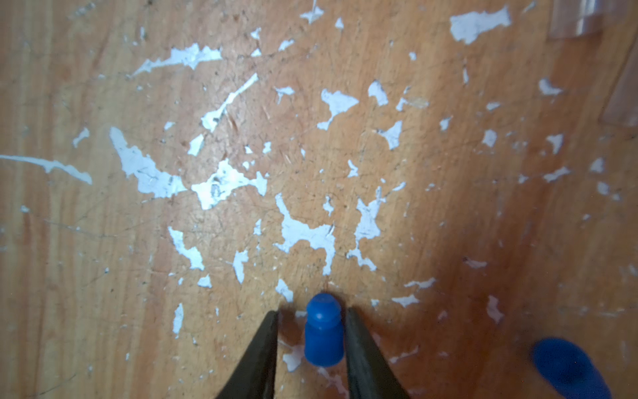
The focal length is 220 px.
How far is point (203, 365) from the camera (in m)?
0.107
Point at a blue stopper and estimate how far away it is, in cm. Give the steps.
Location: (324, 326)
Opposite edges: (304, 330), (343, 330)
Span in pixels = 343 - 304 = 39 px
True span: about 1.5 cm
Depth = focal length * true span / span in pixels = 220 * 1.5 / 39 = 8.5 cm
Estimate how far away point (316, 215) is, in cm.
9.3
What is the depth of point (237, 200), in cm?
9.5
